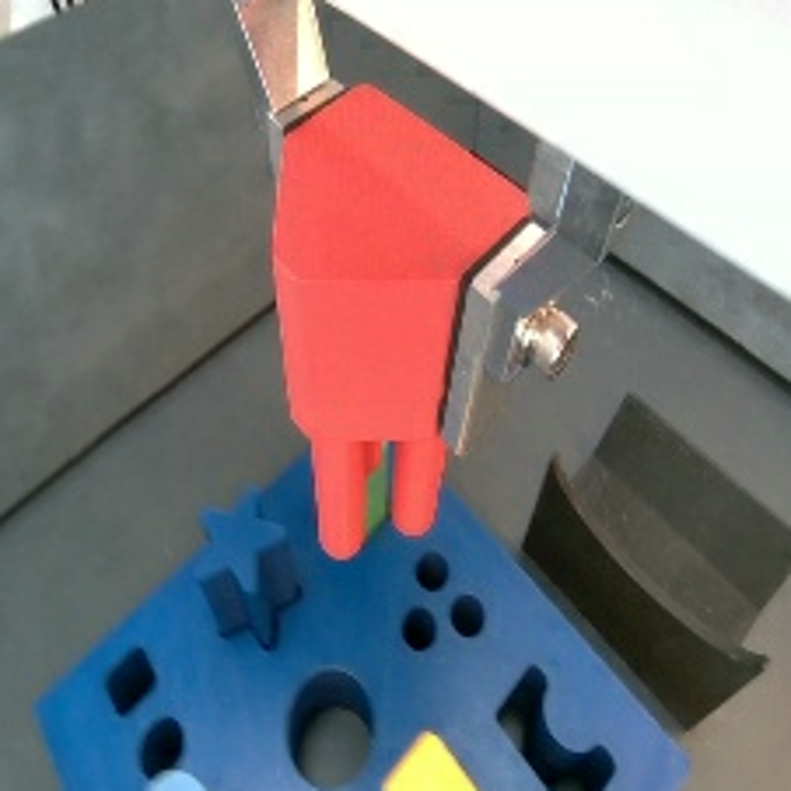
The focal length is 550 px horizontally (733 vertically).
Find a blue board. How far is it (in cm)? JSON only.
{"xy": [442, 631], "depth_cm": 28.4}
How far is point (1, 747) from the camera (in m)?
0.315
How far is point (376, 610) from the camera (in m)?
0.292
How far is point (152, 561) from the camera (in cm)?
36.6
